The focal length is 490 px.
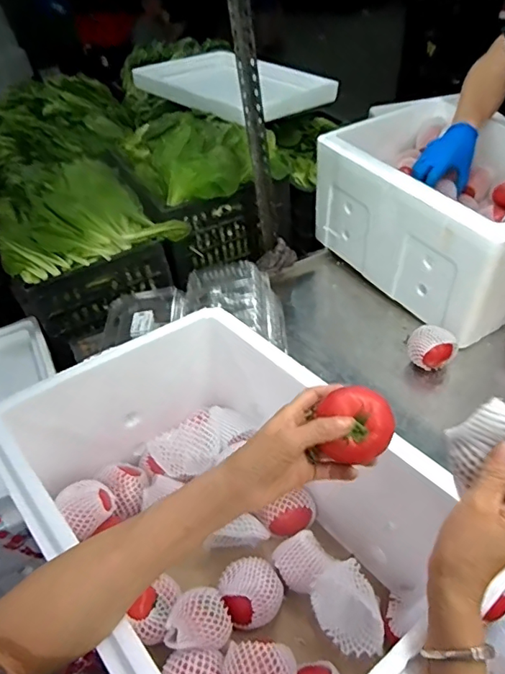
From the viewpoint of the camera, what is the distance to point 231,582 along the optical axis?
55.9 cm

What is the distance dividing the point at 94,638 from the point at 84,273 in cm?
84.6

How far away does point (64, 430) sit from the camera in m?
0.616

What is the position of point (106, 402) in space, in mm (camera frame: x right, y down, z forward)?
(-193, 88, 644)

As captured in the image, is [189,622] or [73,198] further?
[73,198]

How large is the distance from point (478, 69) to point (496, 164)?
18.9 cm

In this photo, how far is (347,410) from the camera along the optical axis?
403 mm

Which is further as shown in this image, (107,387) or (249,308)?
(249,308)

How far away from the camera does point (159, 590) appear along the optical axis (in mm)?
534

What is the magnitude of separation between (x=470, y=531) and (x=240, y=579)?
1.059 ft

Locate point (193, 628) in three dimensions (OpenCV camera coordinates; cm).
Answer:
(-6.7, 33.0, 51.8)

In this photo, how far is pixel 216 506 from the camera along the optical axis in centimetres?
38.1

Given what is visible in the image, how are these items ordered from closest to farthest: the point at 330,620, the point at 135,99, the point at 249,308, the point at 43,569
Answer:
the point at 43,569
the point at 330,620
the point at 249,308
the point at 135,99

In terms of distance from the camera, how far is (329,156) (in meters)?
1.106

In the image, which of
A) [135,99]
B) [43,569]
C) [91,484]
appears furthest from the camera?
[135,99]

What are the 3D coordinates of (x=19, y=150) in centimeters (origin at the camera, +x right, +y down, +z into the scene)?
(-64.4, -50.5, 143.4)

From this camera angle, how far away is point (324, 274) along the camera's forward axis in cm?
120.9

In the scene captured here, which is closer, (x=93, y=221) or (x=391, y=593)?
(x=391, y=593)

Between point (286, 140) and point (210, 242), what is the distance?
389 millimetres

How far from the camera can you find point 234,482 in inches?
15.05

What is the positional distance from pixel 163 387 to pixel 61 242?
1.726 ft

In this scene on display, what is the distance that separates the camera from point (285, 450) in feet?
1.246

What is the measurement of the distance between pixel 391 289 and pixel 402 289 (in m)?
0.030
